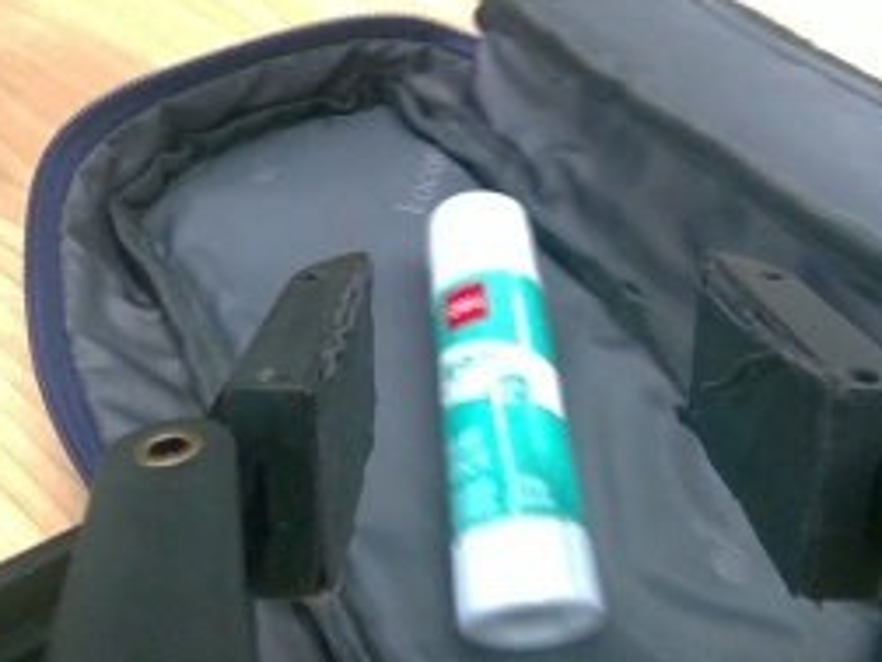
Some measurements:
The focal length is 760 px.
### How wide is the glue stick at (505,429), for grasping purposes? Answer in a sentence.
The real width of the glue stick at (505,429) is roughly 2.3 cm.

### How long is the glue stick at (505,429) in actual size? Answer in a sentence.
In real life, the glue stick at (505,429) is about 9.9 cm long.

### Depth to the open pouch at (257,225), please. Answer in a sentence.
The distance between the lens and the open pouch at (257,225) is 21.1 cm.

